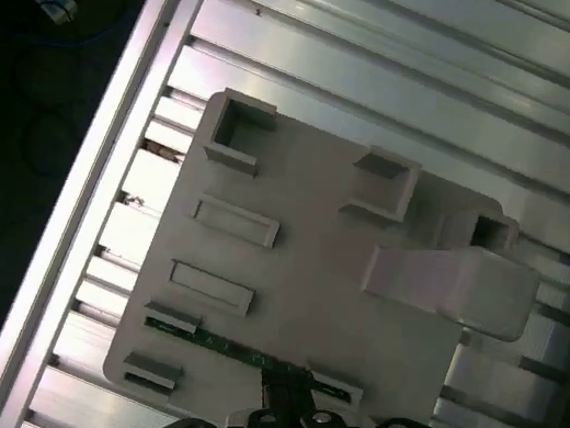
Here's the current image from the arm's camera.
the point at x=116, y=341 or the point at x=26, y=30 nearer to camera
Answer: point at x=116, y=341
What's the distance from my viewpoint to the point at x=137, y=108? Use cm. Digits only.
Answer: 29.6
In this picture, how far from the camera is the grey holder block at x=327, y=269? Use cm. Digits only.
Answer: 29.3
